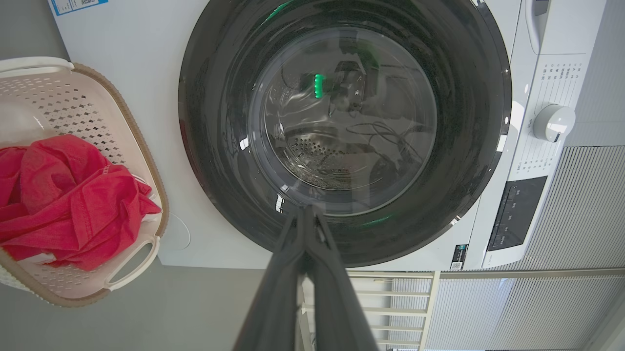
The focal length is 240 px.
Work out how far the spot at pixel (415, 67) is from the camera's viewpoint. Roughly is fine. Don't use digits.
twelve inches

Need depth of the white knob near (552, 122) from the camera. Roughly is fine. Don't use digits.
twelve inches

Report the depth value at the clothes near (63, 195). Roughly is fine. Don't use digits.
eleven inches

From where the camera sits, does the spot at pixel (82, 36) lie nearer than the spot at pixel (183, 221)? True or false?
true

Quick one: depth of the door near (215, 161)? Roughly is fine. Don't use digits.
fifteen inches

